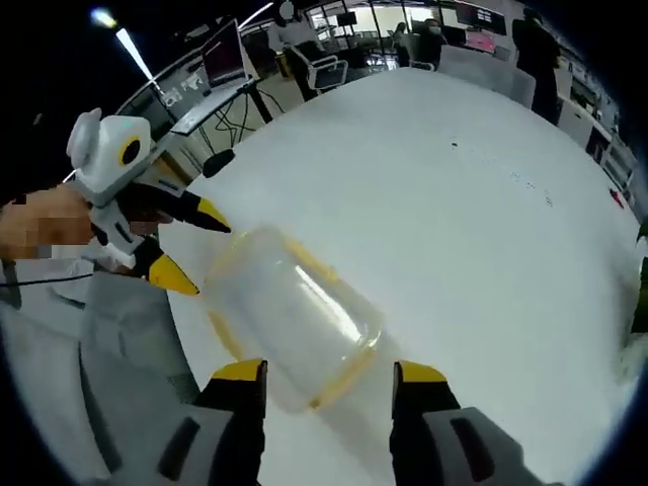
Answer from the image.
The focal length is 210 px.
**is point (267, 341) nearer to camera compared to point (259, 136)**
Yes.

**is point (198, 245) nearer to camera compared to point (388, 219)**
No.

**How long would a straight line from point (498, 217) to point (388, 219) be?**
167 mm.

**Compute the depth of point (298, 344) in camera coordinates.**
225 mm.

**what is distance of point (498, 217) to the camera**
223 mm.

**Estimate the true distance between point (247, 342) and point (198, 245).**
225 mm.

